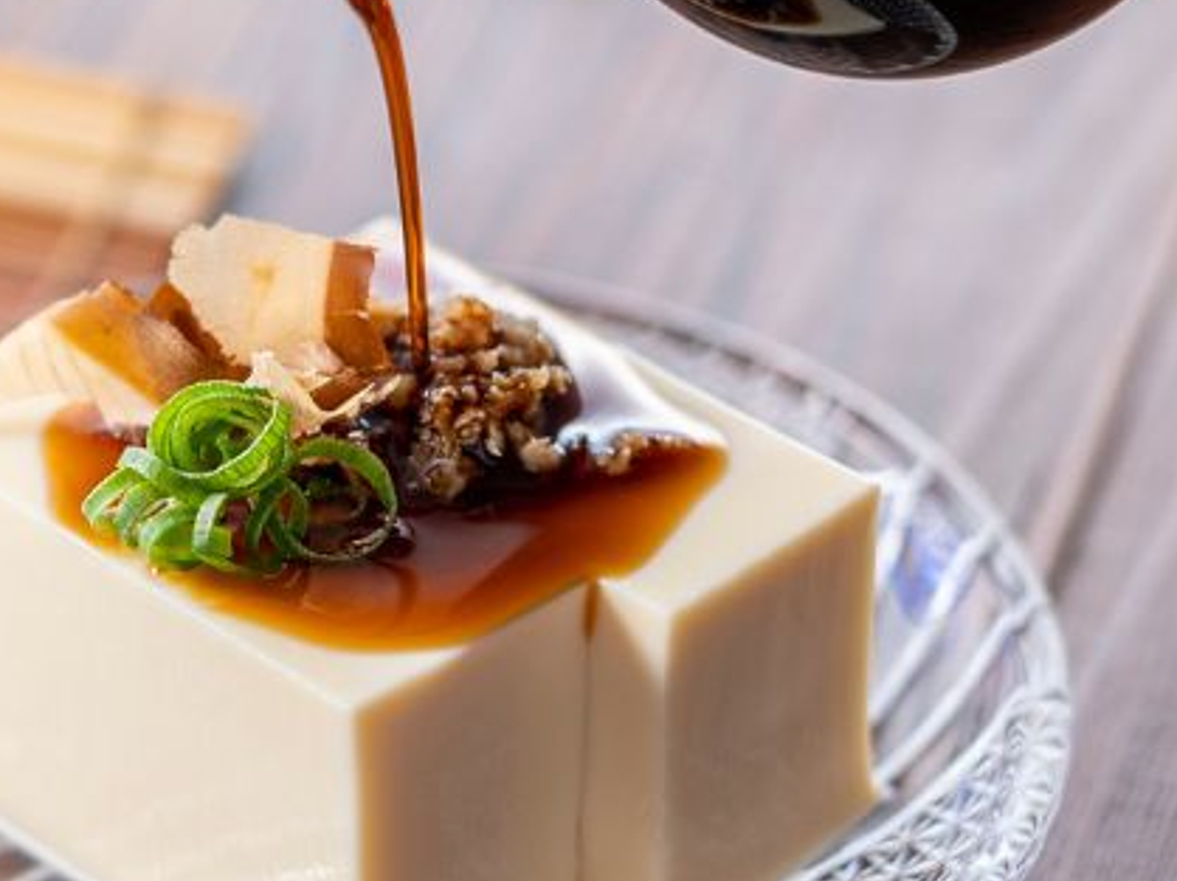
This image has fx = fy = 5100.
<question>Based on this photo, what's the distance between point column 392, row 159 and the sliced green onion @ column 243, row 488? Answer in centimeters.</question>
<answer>14.8 cm</answer>
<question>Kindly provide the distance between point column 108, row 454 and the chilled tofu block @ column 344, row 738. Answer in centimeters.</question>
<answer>4.6 cm</answer>
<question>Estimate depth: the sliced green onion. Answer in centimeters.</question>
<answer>48.5 cm</answer>
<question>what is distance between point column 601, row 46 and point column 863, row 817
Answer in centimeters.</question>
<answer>16.4 cm</answer>
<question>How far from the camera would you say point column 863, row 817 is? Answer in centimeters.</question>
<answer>51.0 cm</answer>
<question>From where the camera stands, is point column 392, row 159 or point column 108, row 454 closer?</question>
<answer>Point column 108, row 454</answer>
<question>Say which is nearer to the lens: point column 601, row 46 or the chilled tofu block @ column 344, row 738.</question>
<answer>The chilled tofu block @ column 344, row 738</answer>
